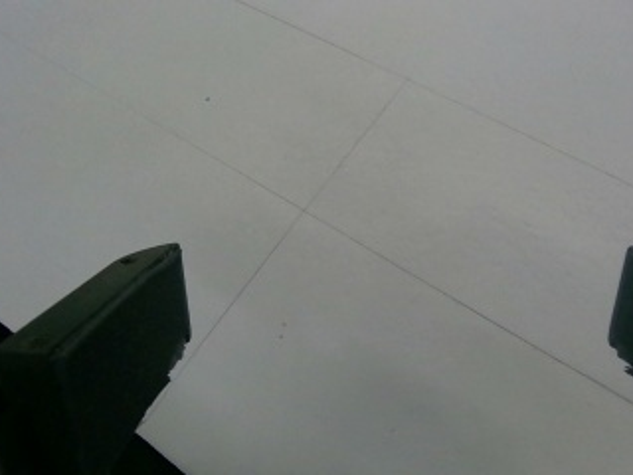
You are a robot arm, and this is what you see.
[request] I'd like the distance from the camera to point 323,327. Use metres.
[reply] About 0.176 meters
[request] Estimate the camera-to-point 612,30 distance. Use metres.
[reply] About 0.227 meters
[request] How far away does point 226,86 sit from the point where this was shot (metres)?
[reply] About 0.232 meters
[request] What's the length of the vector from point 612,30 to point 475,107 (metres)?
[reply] About 0.101 meters
